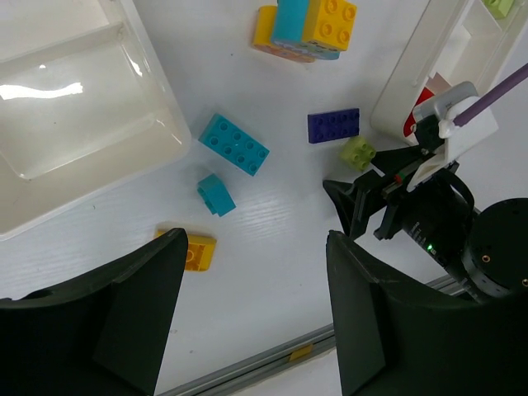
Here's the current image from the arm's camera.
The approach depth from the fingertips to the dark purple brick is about 21cm.
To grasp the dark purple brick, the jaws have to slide right.
